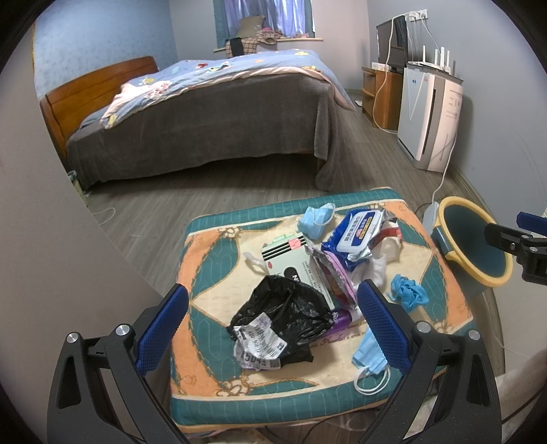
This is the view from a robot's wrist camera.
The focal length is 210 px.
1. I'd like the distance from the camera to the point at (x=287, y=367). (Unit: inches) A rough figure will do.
Close to 10in.
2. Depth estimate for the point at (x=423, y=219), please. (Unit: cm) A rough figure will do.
The point at (x=423, y=219) sits about 70cm away.
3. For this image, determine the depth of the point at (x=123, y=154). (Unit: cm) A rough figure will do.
I'd estimate 98cm.
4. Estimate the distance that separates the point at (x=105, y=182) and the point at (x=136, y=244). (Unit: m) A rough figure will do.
About 1.00m apart.
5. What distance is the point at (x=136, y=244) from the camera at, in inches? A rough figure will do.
Roughly 30in.
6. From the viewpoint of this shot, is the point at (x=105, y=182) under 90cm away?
no
